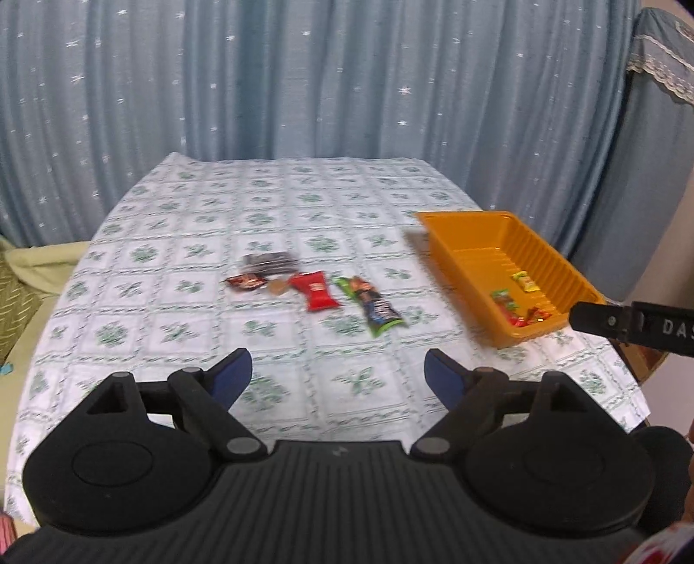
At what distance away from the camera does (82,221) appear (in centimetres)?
85.3

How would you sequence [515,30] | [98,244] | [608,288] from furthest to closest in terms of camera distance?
[608,288]
[515,30]
[98,244]

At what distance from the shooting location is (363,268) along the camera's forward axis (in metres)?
0.488

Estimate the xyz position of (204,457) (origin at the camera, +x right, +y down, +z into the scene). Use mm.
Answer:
(-27, 37, 54)

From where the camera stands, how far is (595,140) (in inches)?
38.26

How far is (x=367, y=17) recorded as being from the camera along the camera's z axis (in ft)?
2.310

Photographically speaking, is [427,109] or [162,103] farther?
[427,109]

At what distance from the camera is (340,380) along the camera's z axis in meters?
0.330

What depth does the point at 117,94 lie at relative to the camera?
25.75 inches

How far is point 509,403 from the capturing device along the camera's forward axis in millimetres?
82

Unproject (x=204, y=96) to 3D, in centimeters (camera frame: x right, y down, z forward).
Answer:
(-36.9, -49.4, 74.7)

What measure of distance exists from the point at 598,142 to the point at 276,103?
1.300 meters

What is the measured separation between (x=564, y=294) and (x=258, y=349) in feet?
1.490

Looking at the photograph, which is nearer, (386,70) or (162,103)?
(162,103)

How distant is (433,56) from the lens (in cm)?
74.7

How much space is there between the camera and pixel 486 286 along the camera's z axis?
47.4cm

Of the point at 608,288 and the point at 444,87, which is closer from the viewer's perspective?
the point at 444,87

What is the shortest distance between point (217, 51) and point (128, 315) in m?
0.719

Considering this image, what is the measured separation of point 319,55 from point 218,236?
22.52 inches

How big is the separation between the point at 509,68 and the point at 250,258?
3.302 feet

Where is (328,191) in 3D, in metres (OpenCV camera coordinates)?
(-0.022, -0.180, 0.691)

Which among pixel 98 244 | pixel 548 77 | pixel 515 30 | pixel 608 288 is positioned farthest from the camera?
pixel 608 288

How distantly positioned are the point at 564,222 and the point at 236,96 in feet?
4.746
